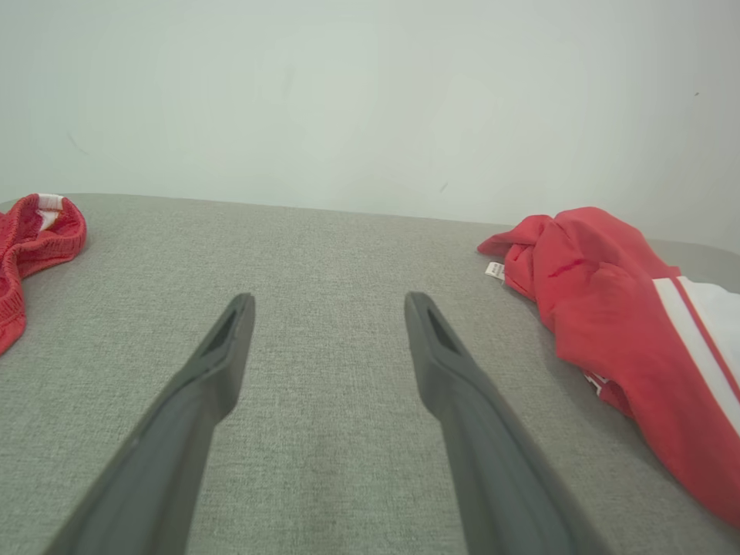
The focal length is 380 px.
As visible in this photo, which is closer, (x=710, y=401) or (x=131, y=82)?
(x=710, y=401)

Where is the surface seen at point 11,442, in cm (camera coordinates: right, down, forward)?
(-17.9, 8.2, 15.9)

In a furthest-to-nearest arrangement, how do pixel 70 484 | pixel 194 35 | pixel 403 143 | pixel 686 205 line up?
1. pixel 686 205
2. pixel 403 143
3. pixel 194 35
4. pixel 70 484

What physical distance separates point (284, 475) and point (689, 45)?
841 mm

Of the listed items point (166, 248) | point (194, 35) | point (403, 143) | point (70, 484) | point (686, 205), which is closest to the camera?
point (70, 484)

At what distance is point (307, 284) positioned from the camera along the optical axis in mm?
301

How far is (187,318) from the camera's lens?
0.812 feet

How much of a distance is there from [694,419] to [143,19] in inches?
27.65

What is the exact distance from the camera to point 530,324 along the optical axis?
307 mm

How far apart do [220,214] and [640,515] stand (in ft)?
1.38

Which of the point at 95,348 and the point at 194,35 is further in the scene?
the point at 194,35

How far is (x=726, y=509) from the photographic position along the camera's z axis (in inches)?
7.78

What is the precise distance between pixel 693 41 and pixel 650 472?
719 mm

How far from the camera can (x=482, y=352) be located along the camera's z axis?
0.27m

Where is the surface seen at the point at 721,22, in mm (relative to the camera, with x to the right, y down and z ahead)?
(544, -396, 617)

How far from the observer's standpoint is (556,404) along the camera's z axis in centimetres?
24.2

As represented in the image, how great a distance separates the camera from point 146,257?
0.30 meters

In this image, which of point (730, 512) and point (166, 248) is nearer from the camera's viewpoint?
point (730, 512)

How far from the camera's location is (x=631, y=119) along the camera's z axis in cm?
66.9

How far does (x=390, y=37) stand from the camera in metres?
0.55

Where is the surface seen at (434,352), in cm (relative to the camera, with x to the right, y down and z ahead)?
(1.4, 1.7, 8.5)

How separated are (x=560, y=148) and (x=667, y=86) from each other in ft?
0.62

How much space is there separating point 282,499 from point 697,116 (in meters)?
0.88
